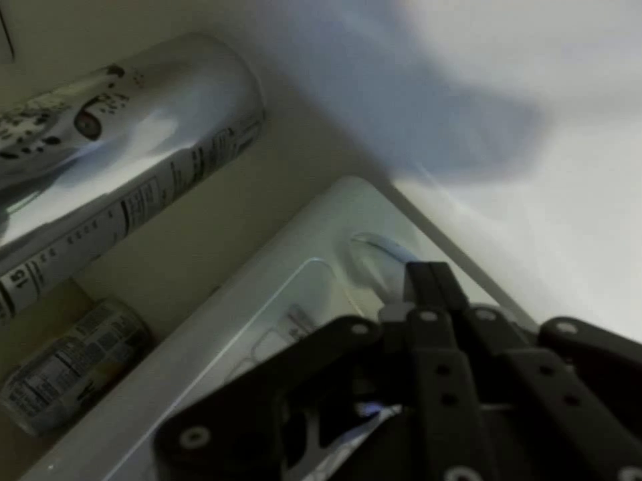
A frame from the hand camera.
Operator: Quick one: depth of the smaller can at (76, 367) in centimeters? Leave out the unit.
Robot: 41.1
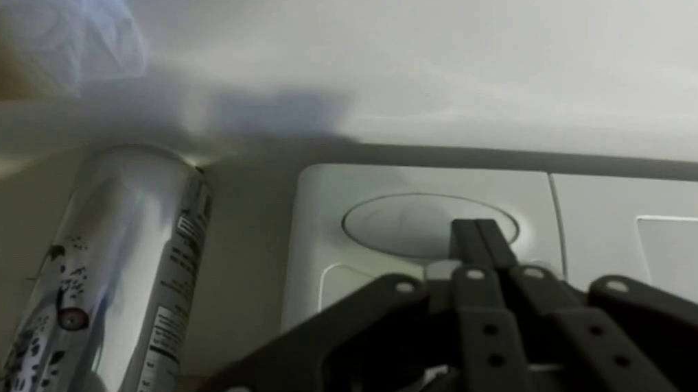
Operator: Quick one: depth of the oval button at (397, 226) in centimeters? Leave out the unit.
Robot: 18.4
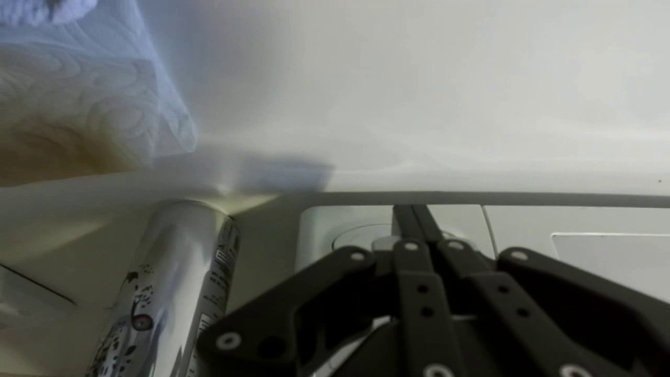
Operator: Quick one: depth of the patterned paper sheet at (105, 105) in centimeters? Leave out the unit.
Robot: 16.7
